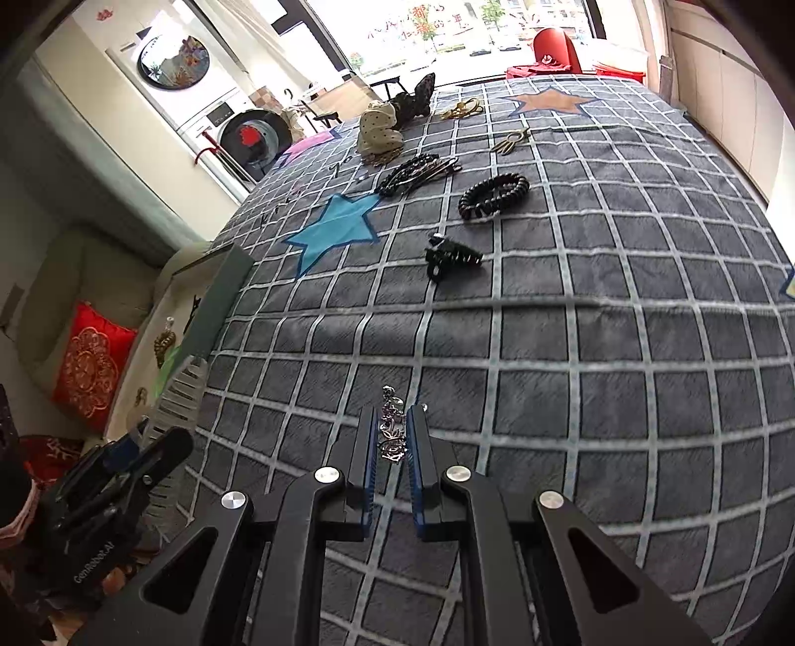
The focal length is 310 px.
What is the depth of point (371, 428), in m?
0.10
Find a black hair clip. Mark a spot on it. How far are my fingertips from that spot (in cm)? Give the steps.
Where the fingertips would meet: at (391, 424), depth ≈ 12.9 cm
Black hair clip: at (445, 254), depth ≈ 19.0 cm
Ahead = object depth − fingertip depth = 19.0 − 12.9 = 6.1 cm
Right of the fingertips ≈ 3.6 cm
Down from the fingertips ≈ -9.1 cm
Straight-line distance = √(ahead² + right² + down²) = √(6.1² + 3.6² + (-9.1)²) = 11.5 cm
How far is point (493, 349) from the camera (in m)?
0.16
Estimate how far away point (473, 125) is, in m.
0.30
